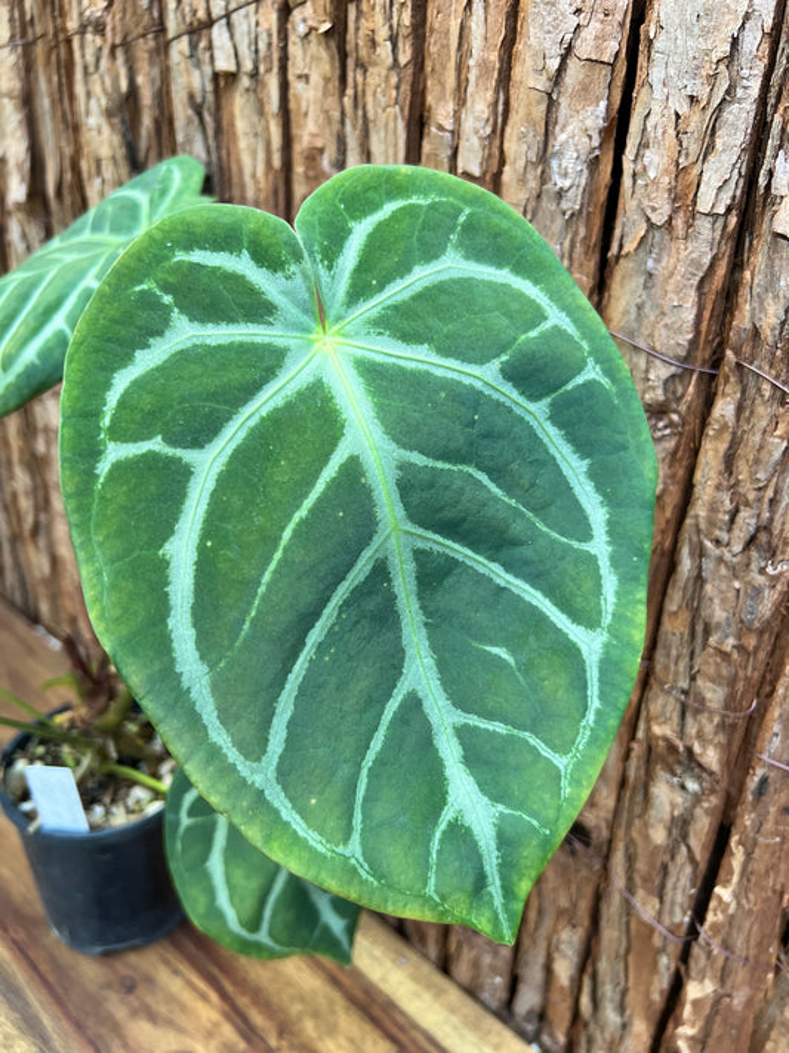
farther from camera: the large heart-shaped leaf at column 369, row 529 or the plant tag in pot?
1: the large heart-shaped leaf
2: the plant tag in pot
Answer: 2
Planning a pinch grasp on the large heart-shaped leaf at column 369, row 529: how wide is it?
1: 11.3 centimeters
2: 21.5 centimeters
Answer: 2
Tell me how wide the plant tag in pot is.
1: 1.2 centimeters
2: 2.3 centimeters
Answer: 2
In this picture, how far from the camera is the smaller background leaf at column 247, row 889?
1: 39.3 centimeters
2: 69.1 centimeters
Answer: 2
